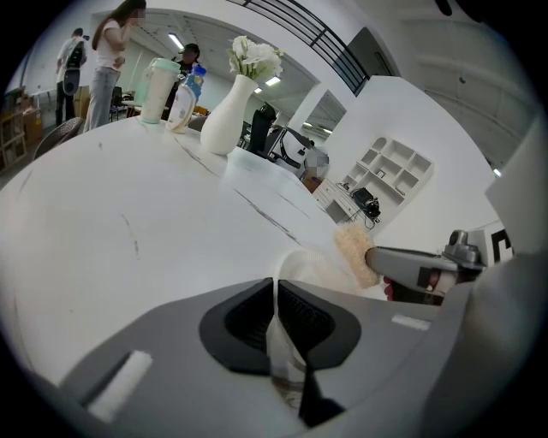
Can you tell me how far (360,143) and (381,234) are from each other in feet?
5.948

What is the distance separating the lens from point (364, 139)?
201.0 cm

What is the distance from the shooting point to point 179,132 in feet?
0.950

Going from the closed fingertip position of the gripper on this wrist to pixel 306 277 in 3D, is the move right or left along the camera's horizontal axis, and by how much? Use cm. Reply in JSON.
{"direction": "right", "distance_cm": 3.4}

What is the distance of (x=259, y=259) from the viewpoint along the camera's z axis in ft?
0.472

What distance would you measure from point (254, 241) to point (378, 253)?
151 mm

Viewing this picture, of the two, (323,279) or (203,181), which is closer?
(323,279)

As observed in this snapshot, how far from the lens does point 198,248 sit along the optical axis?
0.113 m

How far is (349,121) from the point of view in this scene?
91.32 inches

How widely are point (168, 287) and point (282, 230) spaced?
6.71 inches

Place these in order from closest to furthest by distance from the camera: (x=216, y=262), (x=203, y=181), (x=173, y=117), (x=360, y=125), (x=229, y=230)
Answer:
1. (x=216, y=262)
2. (x=229, y=230)
3. (x=203, y=181)
4. (x=173, y=117)
5. (x=360, y=125)

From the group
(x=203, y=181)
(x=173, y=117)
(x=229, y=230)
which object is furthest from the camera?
(x=173, y=117)

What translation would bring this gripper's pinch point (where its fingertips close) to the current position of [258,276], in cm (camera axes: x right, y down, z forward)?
(-2.3, 0.8, 1.6)

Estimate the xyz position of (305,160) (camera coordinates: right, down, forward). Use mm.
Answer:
(646, -1133, 2416)

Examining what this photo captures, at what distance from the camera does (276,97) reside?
4424mm

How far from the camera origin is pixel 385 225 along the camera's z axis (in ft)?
5.140

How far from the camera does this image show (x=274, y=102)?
4.864 metres

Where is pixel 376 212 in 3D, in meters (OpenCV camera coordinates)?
(1.297, -0.056, 1.370)

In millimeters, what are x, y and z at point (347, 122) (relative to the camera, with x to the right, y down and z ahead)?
(1738, -2211, 2380)

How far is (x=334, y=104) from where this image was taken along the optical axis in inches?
100.59

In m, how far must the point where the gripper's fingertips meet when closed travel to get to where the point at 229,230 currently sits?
0.082

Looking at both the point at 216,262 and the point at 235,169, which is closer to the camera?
the point at 216,262

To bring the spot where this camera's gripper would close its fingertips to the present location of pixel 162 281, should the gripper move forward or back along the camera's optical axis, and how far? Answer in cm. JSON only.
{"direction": "back", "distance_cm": 3.5}

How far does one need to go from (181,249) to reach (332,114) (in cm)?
492.1

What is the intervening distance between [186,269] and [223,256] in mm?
39

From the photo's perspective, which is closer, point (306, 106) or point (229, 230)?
point (229, 230)

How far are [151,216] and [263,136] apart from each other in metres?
1.745
